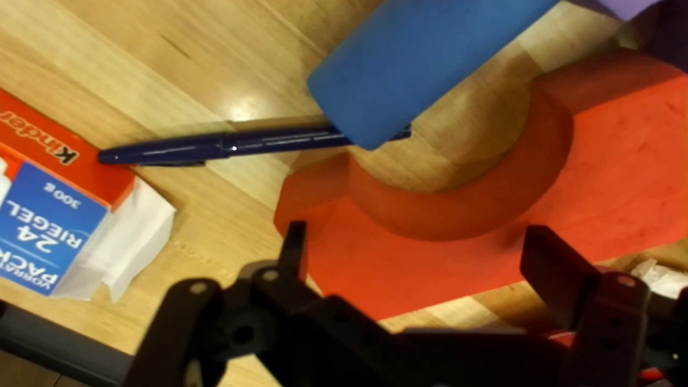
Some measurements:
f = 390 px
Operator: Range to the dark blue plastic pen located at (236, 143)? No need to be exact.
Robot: 17 cm.
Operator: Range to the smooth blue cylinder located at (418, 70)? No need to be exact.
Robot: 12 cm.
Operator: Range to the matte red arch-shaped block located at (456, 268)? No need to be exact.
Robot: 17 cm.
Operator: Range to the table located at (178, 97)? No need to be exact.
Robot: 17 cm.
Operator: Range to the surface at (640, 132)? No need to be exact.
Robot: 13 cm.
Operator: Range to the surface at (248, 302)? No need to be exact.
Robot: 11 cm.
